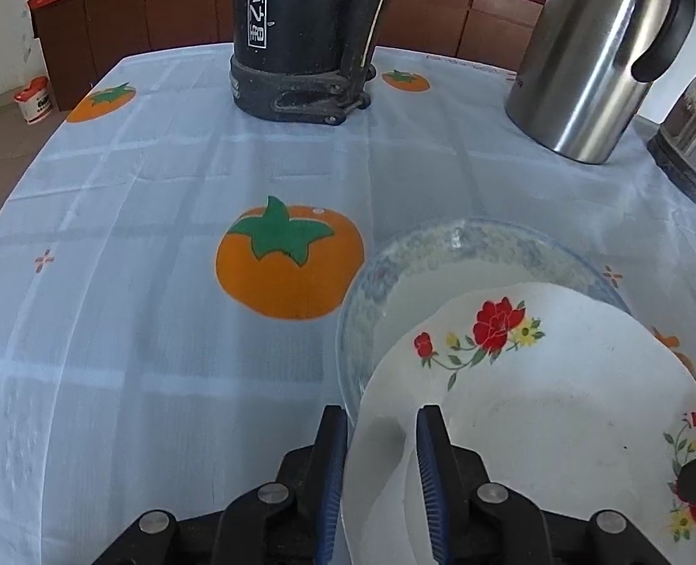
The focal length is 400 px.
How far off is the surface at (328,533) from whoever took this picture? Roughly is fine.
7cm.

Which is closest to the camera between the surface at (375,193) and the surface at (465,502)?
The surface at (465,502).

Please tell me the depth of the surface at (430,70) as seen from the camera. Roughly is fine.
42cm.

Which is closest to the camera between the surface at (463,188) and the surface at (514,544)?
The surface at (514,544).

